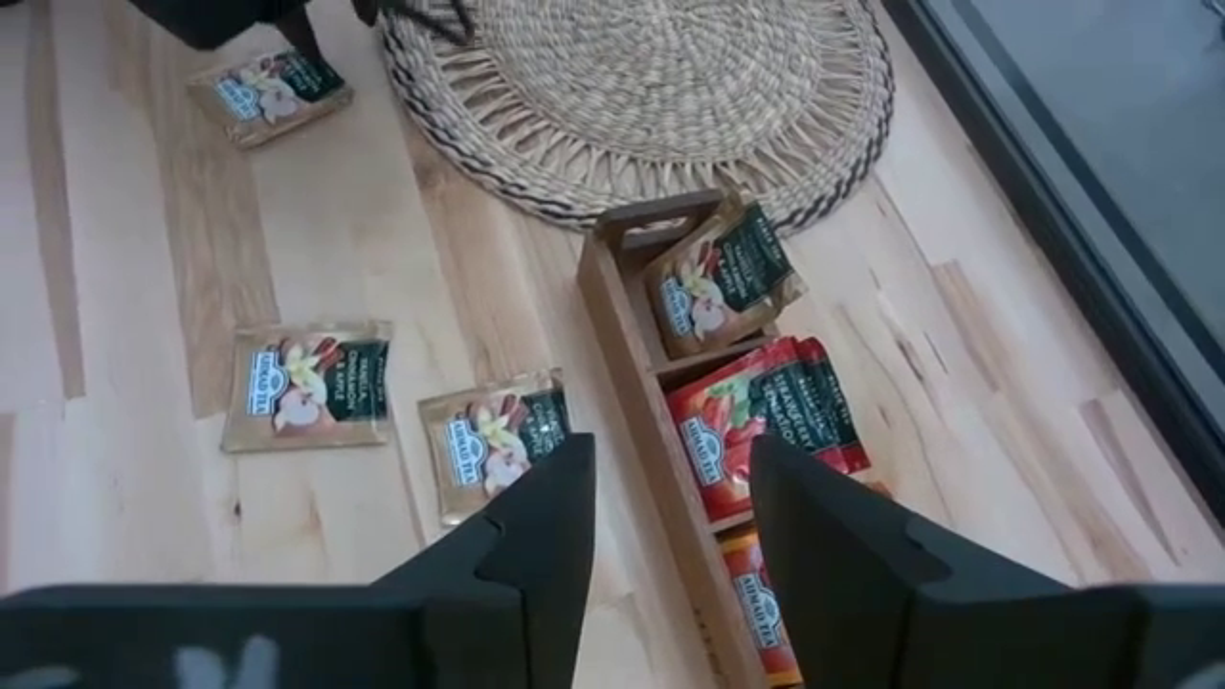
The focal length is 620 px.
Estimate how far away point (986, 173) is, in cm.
45.7
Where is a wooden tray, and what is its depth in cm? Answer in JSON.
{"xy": [640, 228], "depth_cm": 32.4}
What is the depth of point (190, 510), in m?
0.284
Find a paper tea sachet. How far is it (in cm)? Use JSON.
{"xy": [261, 96], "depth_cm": 36.6}
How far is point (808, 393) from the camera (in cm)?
28.0
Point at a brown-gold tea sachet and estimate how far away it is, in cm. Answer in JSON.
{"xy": [494, 423], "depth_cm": 31.8}
